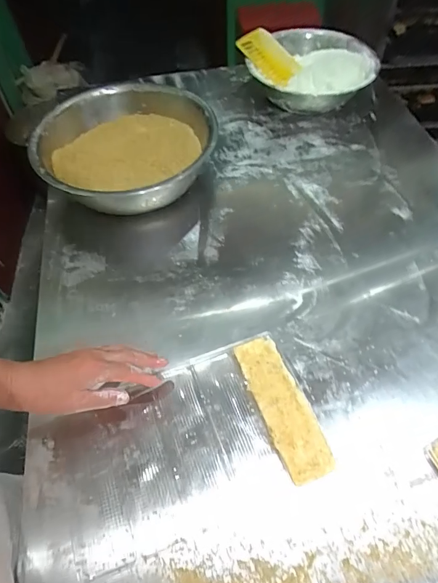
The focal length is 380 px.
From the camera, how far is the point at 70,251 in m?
0.67

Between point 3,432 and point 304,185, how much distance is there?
4.189 feet

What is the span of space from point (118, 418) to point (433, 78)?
5.305 ft

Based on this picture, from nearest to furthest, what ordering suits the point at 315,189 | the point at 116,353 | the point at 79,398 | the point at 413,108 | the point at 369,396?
the point at 79,398
the point at 116,353
the point at 369,396
the point at 315,189
the point at 413,108

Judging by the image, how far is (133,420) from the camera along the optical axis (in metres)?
0.49

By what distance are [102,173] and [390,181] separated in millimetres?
562

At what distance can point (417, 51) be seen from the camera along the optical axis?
126.9 cm

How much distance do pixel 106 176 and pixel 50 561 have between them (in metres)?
0.63

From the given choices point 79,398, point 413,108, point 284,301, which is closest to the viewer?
point 79,398

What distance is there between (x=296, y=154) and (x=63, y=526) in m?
0.74

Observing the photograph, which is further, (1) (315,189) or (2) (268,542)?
(1) (315,189)

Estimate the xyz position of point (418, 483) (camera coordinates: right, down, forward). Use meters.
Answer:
(0.232, 0.223, 0.444)

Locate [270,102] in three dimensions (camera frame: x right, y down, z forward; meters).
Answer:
(0.117, -0.434, 0.880)

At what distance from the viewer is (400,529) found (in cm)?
42.3

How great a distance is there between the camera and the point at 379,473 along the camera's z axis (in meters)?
0.45

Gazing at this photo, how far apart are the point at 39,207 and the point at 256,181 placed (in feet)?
5.04

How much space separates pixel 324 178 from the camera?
756 millimetres

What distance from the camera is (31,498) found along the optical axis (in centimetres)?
44.8

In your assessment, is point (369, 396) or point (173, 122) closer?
point (369, 396)

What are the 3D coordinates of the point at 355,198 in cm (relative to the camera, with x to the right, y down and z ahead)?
(25.9, -17.6, 72.5)

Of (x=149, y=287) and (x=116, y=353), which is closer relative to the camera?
(x=116, y=353)

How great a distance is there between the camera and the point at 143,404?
1.670ft

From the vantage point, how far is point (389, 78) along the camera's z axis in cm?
136.5
